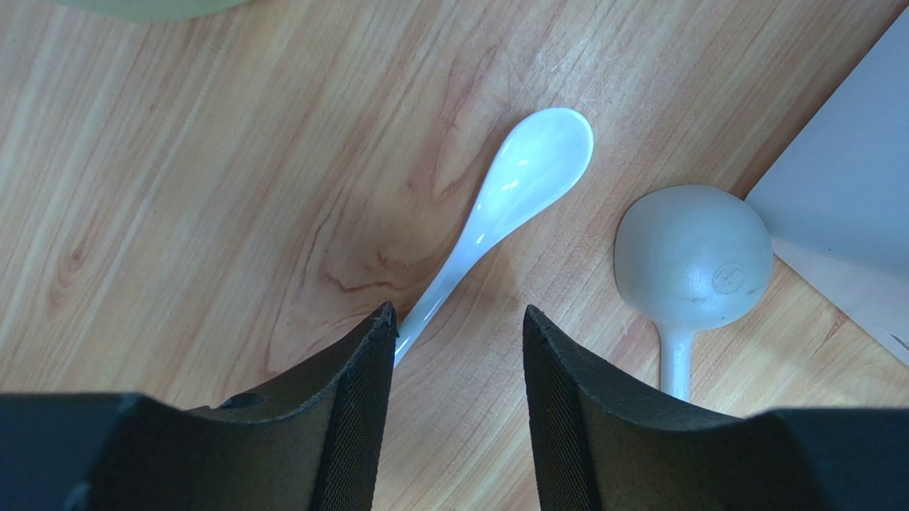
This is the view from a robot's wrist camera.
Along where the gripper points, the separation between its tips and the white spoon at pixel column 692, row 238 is 1.0 centimeters.
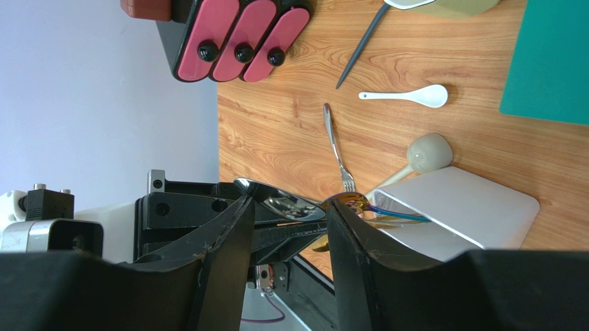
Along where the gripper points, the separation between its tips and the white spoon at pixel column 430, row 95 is 18.6 centimeters.
